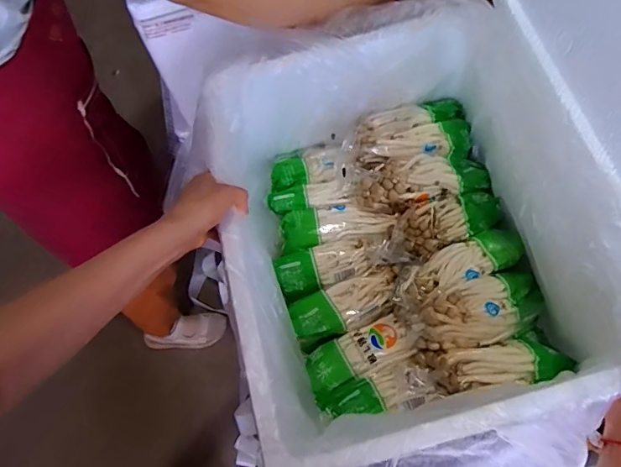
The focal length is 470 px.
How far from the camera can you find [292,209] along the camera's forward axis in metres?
0.710

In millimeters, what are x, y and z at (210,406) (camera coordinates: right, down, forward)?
(-300, 517, 1403)

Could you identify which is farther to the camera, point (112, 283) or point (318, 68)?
point (318, 68)

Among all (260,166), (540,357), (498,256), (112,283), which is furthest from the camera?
(260,166)

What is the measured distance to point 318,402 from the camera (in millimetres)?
611

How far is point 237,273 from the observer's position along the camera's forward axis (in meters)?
0.501

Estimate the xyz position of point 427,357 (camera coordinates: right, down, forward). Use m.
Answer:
(0.149, 0.157, 0.594)

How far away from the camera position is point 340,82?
25.67 inches

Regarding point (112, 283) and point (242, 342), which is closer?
point (112, 283)

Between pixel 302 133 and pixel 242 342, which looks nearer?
pixel 242 342

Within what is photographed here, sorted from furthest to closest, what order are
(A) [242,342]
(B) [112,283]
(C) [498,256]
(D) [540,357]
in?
(C) [498,256] > (D) [540,357] > (A) [242,342] > (B) [112,283]

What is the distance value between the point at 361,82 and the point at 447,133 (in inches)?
6.12

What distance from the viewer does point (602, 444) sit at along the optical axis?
16.42 inches

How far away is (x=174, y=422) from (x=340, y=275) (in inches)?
40.23

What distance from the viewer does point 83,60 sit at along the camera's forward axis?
718 millimetres

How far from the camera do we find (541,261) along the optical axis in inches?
22.04

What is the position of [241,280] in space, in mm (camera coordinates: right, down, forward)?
(-74, 50, 499)

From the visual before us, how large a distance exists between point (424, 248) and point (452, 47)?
0.942 feet

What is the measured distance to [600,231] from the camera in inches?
17.20

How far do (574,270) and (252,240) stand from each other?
34.4cm

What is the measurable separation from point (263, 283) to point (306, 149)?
0.327 metres

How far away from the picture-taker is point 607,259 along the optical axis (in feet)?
1.429

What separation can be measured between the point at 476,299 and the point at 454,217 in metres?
0.126
